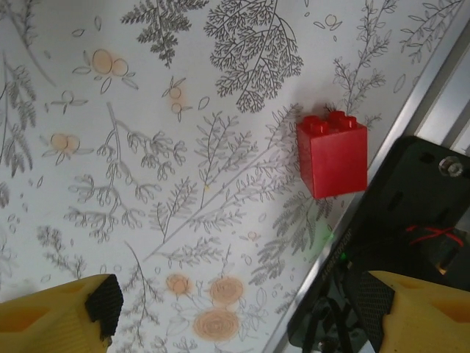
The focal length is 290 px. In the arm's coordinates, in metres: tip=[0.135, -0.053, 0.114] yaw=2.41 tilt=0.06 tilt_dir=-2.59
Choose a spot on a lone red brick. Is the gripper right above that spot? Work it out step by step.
Lone red brick: pixel (332, 154)
Going straight down, the gripper lands at: (235, 170)
Gap right in the picture ~ 0.052 m
Gap up in the picture ~ 0.020 m
Picture right, in the arm's axes = (cos(yaw), sin(yaw)) = (cos(2.41), sin(2.41)) = (-0.744, 0.668)
Picture up, in the arm's axes = (-sin(yaw), cos(yaw)) = (-0.668, -0.744)
Move = gap right * picture right + gap up * picture up = 0.052 * (-0.744, 0.668) + 0.020 * (-0.668, -0.744) = (-0.052, 0.020) m
Target = tip + move = (0.135, -0.053) + (-0.052, 0.020) = (0.083, -0.033) m
Distance to move = sqrt((-0.052)**2 + 0.020**2) = 0.056 m
Lined up (within 0.02 m)? 0.056 >= 0.02, so no
